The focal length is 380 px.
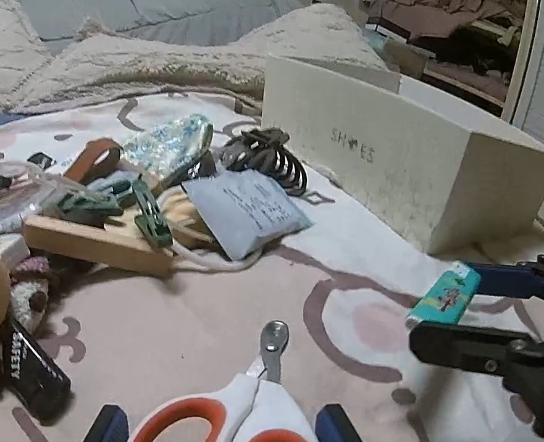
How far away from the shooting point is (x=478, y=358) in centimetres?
12.5

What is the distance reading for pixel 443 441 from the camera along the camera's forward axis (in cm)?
15.0

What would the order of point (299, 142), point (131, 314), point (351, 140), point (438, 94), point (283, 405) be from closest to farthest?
point (283, 405)
point (131, 314)
point (351, 140)
point (299, 142)
point (438, 94)

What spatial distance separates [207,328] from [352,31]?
731 mm

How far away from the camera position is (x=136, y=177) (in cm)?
27.0

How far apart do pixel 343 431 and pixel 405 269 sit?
8.31 inches

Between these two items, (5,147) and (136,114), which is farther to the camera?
(136,114)

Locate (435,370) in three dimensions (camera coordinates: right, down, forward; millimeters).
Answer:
(97, 79, 193)

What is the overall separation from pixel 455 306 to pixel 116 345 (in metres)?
0.173

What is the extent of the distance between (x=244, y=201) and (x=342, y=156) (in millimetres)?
152

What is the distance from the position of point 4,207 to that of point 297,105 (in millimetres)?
329

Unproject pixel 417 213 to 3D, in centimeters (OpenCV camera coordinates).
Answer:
(12.6, -1.2, 31.5)

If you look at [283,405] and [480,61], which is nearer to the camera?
[283,405]

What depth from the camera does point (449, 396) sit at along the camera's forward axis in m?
0.176

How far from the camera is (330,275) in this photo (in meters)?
0.257

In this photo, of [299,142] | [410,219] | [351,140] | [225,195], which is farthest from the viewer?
[299,142]

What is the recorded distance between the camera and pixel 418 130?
0.299 meters

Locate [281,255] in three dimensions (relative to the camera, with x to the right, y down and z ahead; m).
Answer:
(0.007, 0.024, 0.269)

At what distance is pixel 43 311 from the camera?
0.623ft

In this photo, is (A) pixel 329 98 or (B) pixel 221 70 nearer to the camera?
(A) pixel 329 98

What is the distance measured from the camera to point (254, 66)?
60.6 cm

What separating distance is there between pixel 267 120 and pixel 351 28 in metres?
0.403

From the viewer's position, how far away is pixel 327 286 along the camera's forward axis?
9.68 inches
